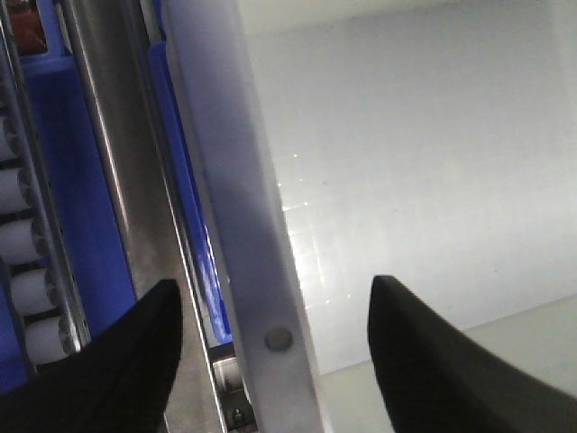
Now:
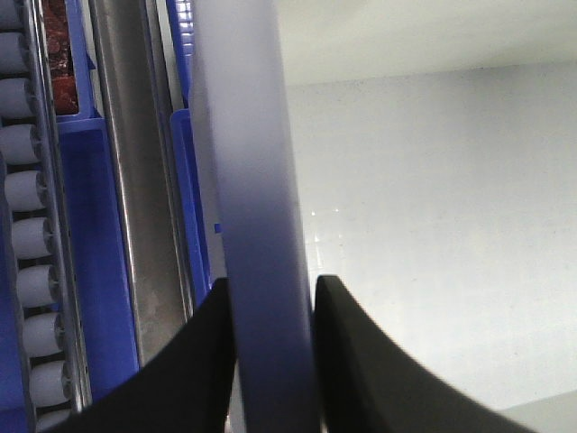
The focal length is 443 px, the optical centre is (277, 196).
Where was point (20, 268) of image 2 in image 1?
[1, 224]
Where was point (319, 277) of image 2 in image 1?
moved
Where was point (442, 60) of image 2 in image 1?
out of view
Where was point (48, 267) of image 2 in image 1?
[29, 221]
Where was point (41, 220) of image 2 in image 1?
[15, 171]
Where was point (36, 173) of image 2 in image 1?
[2, 119]
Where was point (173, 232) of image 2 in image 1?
[163, 176]
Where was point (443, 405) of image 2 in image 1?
on the gripper
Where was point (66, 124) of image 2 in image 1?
[35, 64]
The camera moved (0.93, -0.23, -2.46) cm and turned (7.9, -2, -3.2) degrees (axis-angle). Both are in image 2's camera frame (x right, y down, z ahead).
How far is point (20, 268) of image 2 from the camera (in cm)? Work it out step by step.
In image 1: (1, 224)
Lens distortion: small
Without the rotation = (1, 224) rotated by (-7.9, 2, 3.2) degrees = (15, 270)
Shift in x = 15 - 20 = -5 px, too small to triangulate
Depth by eye: about 33.3 cm
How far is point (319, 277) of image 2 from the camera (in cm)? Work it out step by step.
In image 1: it moved, so can't triangulate
Depth by eye: about 12.1 cm
